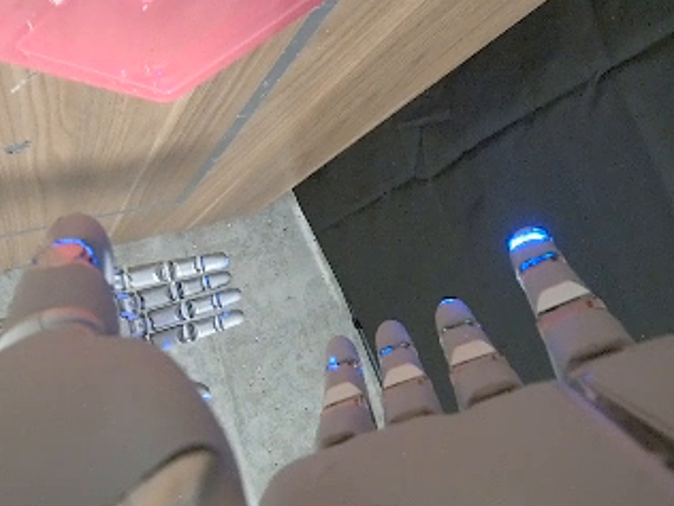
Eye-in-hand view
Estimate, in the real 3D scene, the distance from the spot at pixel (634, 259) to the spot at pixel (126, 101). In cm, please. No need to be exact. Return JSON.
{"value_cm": 58}
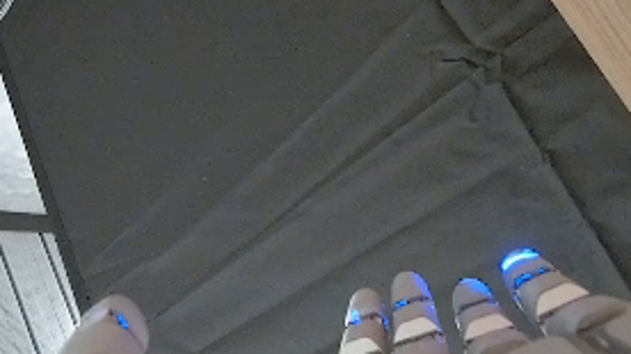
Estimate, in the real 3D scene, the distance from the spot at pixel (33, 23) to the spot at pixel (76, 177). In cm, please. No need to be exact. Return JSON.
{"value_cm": 34}
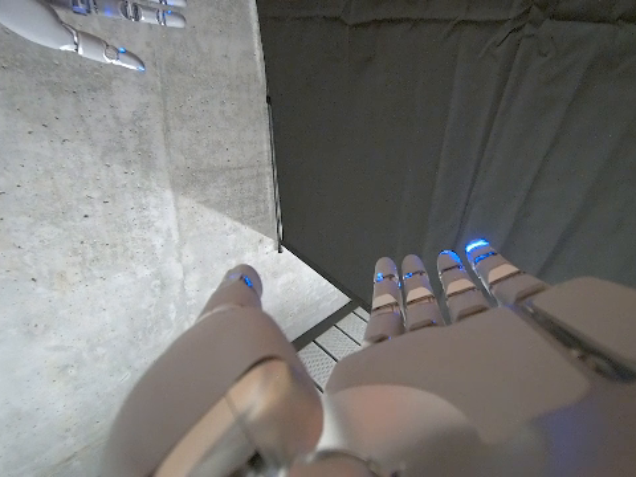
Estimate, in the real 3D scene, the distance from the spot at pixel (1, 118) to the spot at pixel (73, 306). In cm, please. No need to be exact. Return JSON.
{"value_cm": 48}
